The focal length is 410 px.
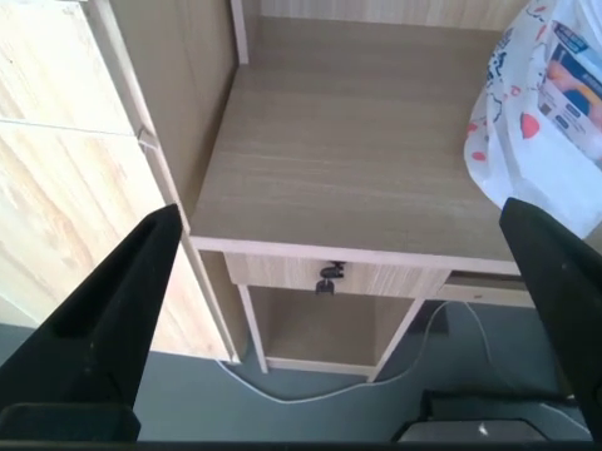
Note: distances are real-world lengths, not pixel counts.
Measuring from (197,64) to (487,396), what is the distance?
39.82 inches

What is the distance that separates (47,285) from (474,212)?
0.72 metres

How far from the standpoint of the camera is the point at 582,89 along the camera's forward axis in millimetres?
443

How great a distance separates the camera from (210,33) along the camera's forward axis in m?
0.52

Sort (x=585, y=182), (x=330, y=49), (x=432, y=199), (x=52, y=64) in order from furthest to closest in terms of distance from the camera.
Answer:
(x=330, y=49) → (x=432, y=199) → (x=585, y=182) → (x=52, y=64)

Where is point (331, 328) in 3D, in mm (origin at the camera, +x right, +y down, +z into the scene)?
(72, 252, 1005)

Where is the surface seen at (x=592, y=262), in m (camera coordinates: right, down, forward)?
(0.067, 0.008, 0.095)

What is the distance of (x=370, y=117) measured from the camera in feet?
1.90

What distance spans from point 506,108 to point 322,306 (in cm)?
67.1

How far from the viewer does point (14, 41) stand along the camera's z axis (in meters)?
0.32

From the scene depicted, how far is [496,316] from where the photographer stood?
1.15 meters

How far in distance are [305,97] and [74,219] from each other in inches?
13.86

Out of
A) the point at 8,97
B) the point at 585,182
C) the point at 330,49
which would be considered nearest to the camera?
the point at 8,97

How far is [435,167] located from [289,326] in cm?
60.4

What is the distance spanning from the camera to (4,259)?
2.223 feet

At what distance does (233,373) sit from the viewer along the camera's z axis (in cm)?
105.4

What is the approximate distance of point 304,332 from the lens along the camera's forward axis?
39.28 inches

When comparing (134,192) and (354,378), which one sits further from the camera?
(354,378)

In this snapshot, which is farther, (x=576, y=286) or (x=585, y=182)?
(x=585, y=182)

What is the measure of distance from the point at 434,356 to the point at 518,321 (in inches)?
10.59

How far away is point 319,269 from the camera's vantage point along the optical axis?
50.6 centimetres

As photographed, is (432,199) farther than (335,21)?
No

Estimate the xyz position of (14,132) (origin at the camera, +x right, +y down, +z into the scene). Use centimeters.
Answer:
(-28.3, -9.2, 41.0)
